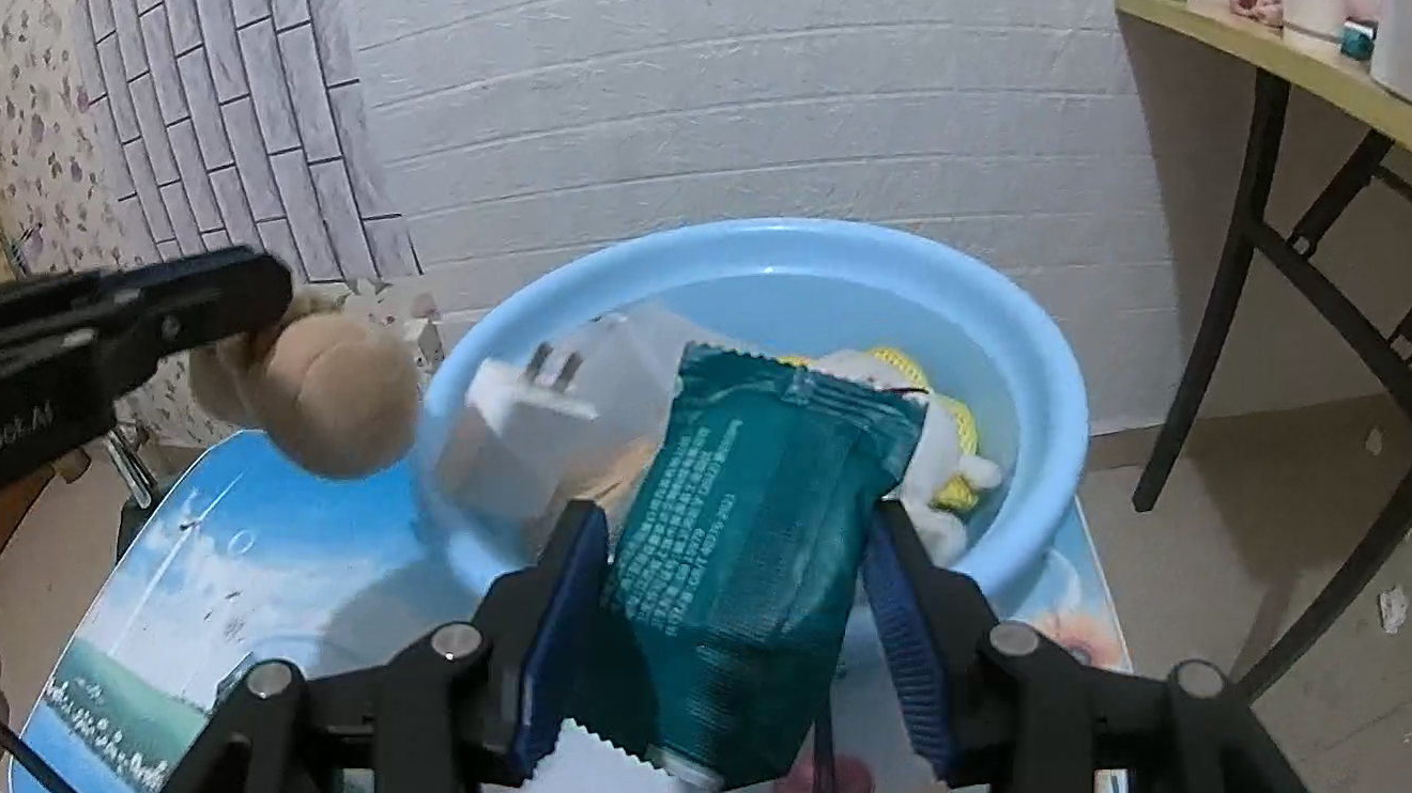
(1) What's the teal snack packet's width in centimeters?
Solution: 4.2 cm.
(2) Given the teal snack packet and the blue basin, return the one closer to the camera.
Solution: The teal snack packet.
(3) Give the depth of the yellow-and-white knitted toy relative to the camera. I need it in centimeters.
Solution: 23.7 cm.
